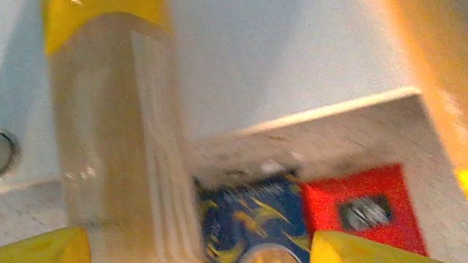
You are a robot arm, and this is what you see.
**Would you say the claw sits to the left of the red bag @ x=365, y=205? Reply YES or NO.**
YES

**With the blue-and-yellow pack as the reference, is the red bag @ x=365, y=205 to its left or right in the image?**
right

